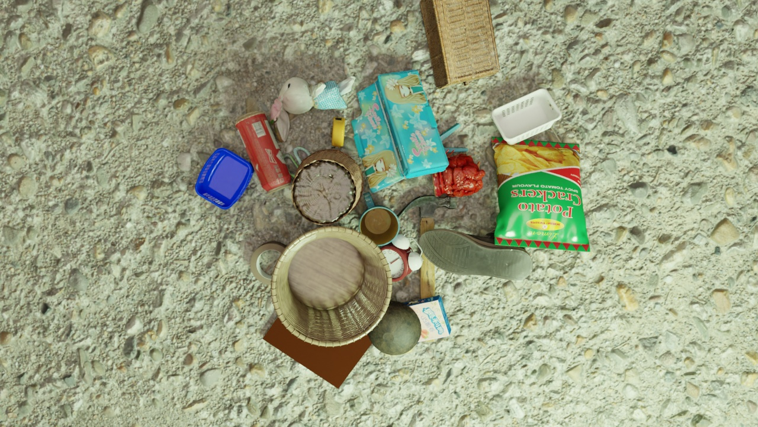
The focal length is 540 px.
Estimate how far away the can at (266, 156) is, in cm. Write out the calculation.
Opposite edges: (247, 113), (279, 189)
Real size ≈ 17.4 cm
Size in the image = √((279 − 247)² + (189 − 113)²) = 82 px
Depth = focal length × real size ÷ size in the image = 540 × 17.4 ÷ 82 = 114.6 cm
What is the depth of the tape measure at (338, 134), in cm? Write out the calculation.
Opposite edges: (339, 117), (337, 147)
Real size ≈ 6.5 cm
Size in the image = √((339 − 337)² + (147 − 117)²) = 30 px
Depth = focal length × real size ÷ size in the image = 540 × 6.5 ÷ 30 = 117.0 cm
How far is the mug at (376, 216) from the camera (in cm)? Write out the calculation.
Opposite edges: (363, 195), (399, 225)
Real size ≈ 9.9 cm
Size in the image = √((399 − 363)² + (225 − 195)²) = 47 px
Depth = focal length × real size ÷ size in the image = 540 × 9.9 ÷ 47 = 113.7 cm
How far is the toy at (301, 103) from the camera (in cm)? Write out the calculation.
Opposite edges: (271, 121), (354, 76)
Real size ≈ 19.5 cm
Size in the image = √((354 − 271)² + (121 − 76)²) = 94 px
Depth = focal length × real size ÷ size in the image = 540 × 19.5 ÷ 94 = 112.0 cm
